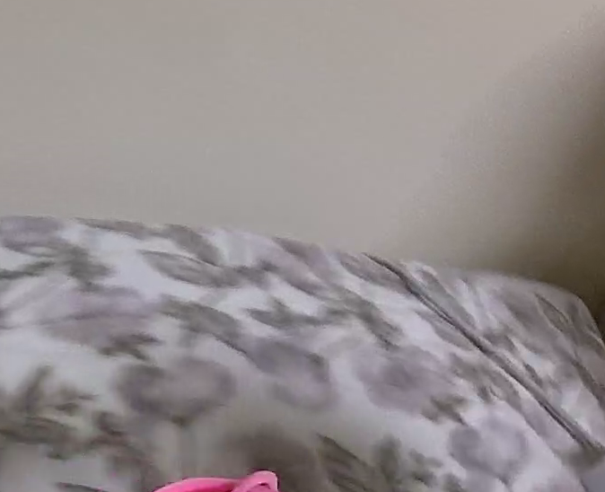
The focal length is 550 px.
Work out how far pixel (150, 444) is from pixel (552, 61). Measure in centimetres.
Close to 41.6 centimetres.
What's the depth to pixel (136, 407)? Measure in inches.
The camera is 11.5 inches from pixel (136, 407).
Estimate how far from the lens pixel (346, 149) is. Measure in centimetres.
Around 43.5 centimetres.
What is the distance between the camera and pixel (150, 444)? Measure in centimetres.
Approximately 27.6 centimetres.
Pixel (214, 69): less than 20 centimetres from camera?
Nope.
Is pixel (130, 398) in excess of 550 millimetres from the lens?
Nope.
